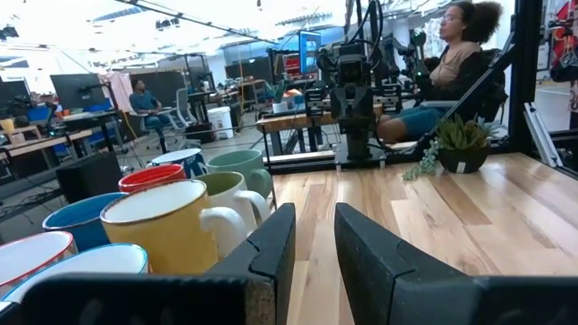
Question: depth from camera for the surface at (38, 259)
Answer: That's 0.22 m.

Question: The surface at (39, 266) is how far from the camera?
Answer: About 0.21 m.

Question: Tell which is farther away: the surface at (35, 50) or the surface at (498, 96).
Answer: The surface at (35, 50), by depth.

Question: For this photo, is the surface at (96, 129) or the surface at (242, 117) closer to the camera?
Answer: The surface at (96, 129) is closer to the camera.

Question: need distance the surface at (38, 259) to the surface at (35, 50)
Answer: That's roughly 5.27 m.

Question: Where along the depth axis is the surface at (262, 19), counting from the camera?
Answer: That's 4.73 m.

